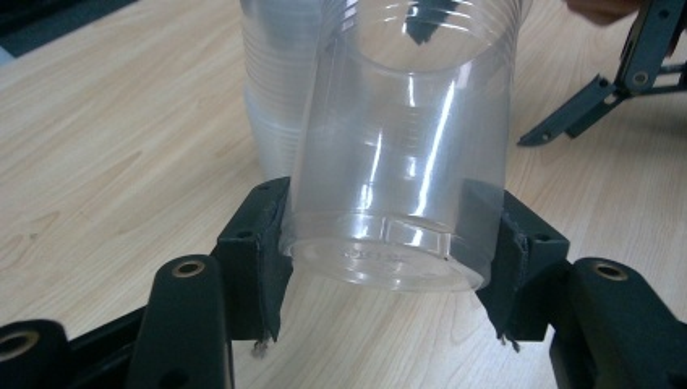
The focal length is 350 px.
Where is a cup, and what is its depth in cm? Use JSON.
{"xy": [392, 214], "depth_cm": 7.1}
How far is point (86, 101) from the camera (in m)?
0.32
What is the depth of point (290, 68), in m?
0.16
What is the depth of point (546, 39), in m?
0.40
